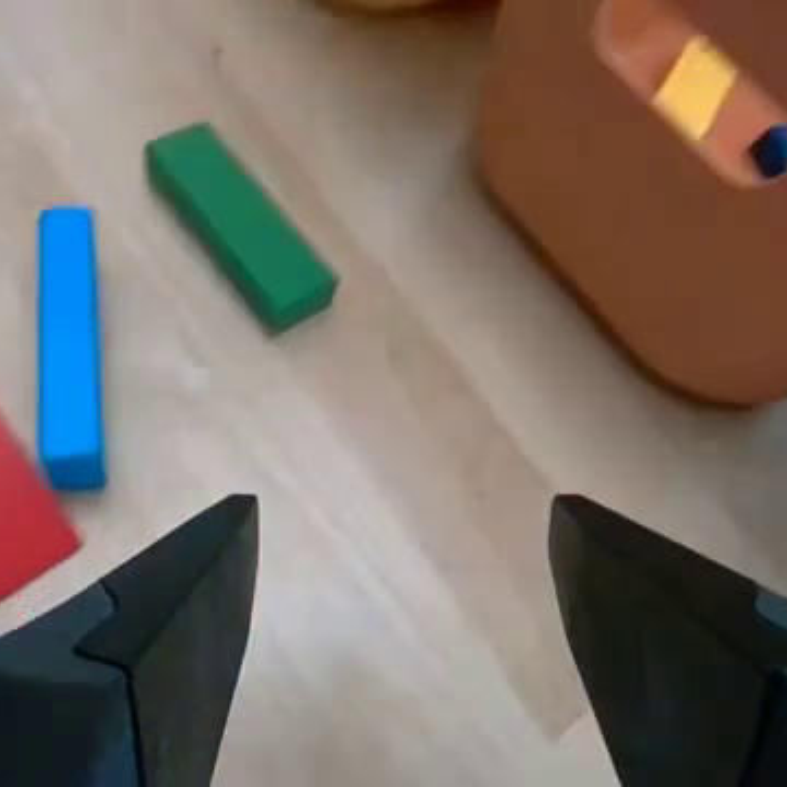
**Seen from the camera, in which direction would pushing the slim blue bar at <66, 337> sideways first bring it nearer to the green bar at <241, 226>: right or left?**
Right

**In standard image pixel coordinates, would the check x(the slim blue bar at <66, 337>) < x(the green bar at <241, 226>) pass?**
Yes

